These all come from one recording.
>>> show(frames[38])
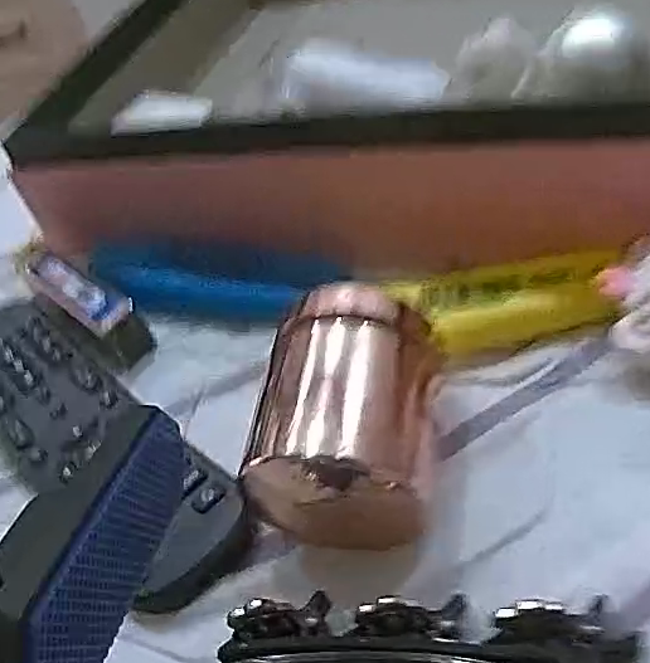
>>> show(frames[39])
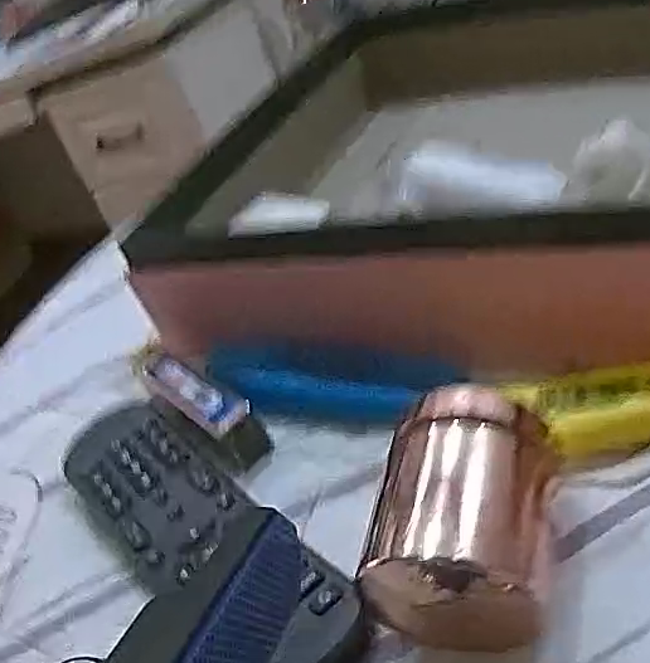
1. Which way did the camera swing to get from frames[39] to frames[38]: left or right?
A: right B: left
A: right
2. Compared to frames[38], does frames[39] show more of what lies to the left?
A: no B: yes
B: yes
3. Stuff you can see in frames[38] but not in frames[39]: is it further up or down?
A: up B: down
B: down
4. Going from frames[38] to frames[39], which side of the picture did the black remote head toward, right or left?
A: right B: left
A: right
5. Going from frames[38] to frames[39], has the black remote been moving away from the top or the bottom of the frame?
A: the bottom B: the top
B: the top
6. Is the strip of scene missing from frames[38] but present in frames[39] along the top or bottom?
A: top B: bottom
A: top
